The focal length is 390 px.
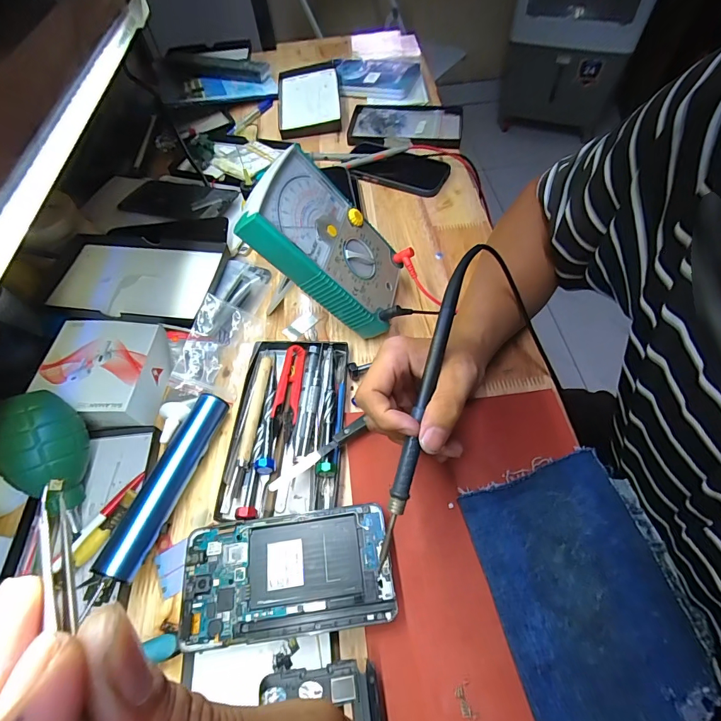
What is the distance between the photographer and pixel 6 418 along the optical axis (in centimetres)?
28.8

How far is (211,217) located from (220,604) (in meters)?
0.42

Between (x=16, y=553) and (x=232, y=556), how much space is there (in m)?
0.19

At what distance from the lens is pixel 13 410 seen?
0.29 metres

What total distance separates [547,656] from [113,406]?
1.249 ft

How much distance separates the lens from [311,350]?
15.24 inches

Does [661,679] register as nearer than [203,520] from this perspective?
Yes

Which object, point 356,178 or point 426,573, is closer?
point 426,573

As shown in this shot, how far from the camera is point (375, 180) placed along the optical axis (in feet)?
1.83

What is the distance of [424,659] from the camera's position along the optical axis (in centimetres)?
26.2

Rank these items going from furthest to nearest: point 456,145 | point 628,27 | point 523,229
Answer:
point 628,27 > point 456,145 > point 523,229

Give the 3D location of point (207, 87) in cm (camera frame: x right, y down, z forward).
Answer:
(-28.9, -51.6, 73.6)

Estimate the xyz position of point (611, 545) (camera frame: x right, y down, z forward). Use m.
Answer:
(0.187, 0.138, 0.290)

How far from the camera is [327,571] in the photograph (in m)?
0.28

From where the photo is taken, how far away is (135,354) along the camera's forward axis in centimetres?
36.5

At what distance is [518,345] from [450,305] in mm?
157

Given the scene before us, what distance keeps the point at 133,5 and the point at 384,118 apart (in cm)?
52.8

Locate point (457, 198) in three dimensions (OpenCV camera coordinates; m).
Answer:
(0.133, -0.222, 0.534)

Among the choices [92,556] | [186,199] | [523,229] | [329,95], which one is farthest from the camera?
[329,95]

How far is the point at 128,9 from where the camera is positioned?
0.17 meters

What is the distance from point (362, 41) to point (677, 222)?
0.94 m

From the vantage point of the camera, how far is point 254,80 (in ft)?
2.45
